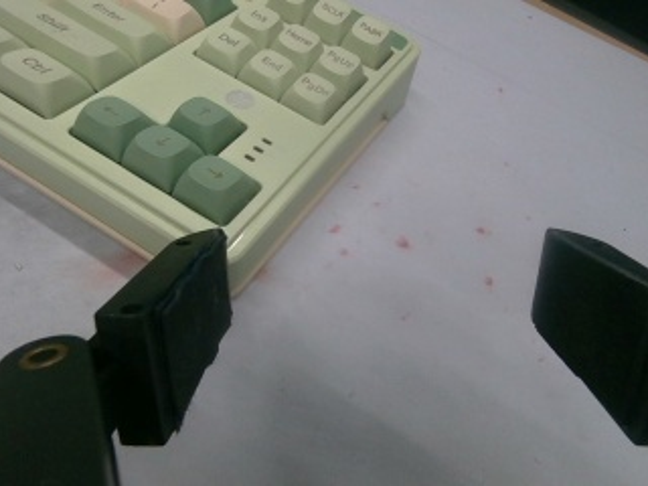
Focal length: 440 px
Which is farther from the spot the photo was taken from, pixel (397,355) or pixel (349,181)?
pixel (349,181)
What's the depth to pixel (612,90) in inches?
12.0 inches
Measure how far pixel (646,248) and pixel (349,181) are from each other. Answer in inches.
6.0 inches
